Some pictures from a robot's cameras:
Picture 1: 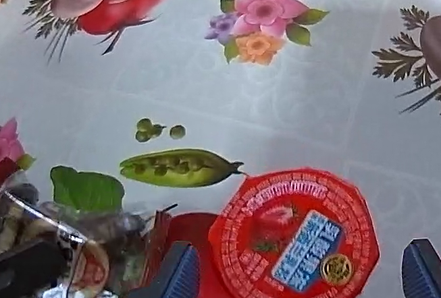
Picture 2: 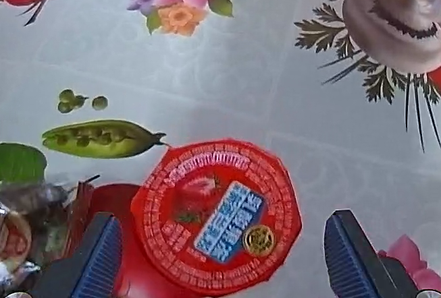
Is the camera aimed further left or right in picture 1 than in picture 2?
left
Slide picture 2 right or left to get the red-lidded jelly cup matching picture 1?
right
